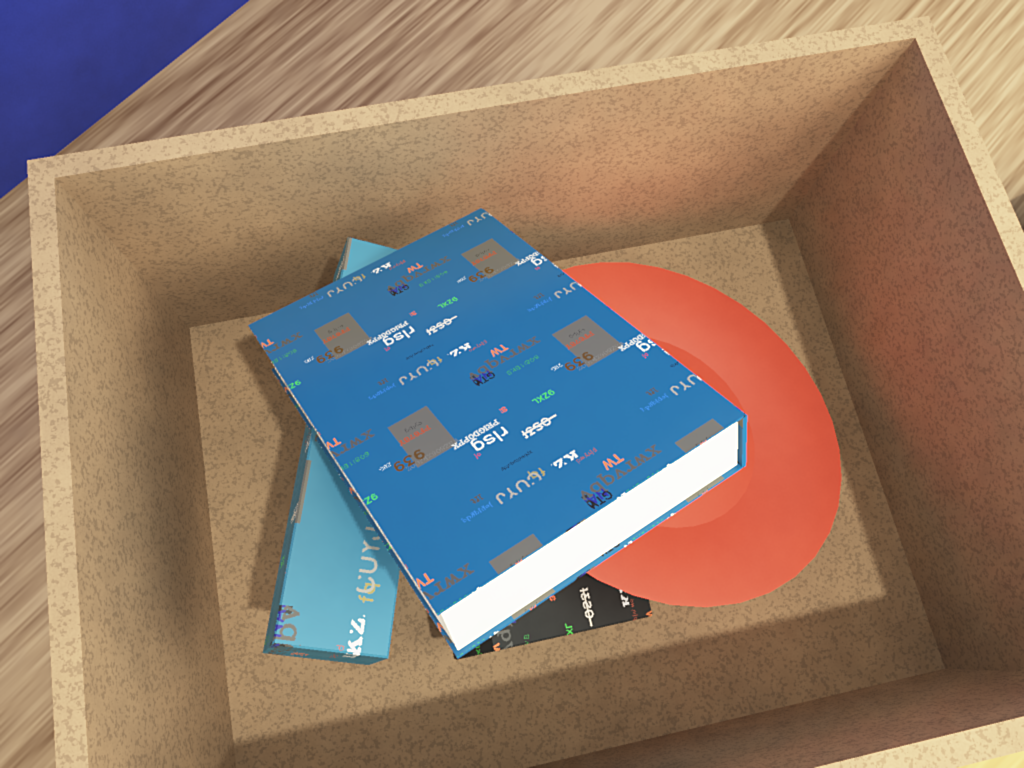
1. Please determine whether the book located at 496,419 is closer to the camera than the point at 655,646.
Yes
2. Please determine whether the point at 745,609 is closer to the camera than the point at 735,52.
No
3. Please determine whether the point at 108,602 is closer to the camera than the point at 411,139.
Yes
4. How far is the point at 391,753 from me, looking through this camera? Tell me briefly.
The distance between the lens and the point at 391,753 is 43.8 cm.
